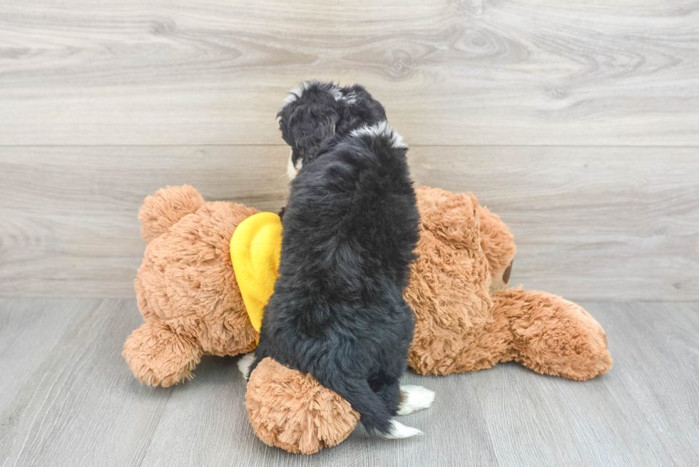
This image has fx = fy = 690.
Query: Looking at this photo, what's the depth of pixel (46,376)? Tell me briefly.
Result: The image puts pixel (46,376) at a depth of 85.1 cm.
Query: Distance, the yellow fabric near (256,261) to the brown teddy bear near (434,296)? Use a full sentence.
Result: The real-world distance between the yellow fabric near (256,261) and the brown teddy bear near (434,296) is approximately 20.9 cm.
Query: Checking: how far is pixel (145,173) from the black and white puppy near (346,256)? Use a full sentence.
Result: Measured point to point, pixel (145,173) and the black and white puppy near (346,256) are 39.1 cm apart.
